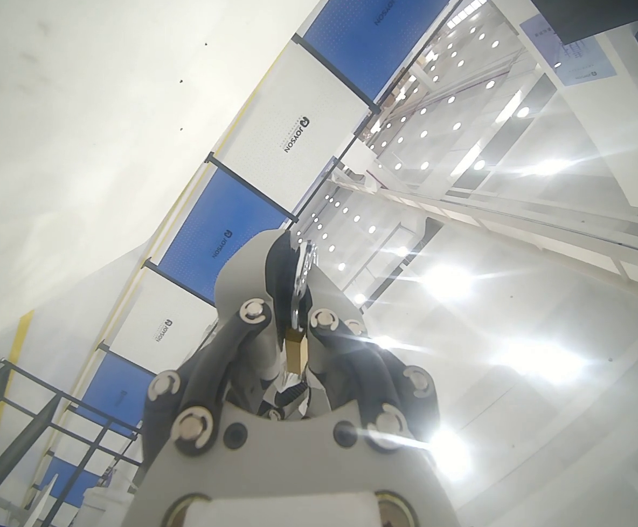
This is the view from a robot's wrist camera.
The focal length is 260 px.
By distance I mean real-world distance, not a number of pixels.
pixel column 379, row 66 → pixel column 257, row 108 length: 4.2 ft
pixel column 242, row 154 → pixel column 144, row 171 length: 9.0 ft
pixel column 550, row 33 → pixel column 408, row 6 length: 4.6 ft
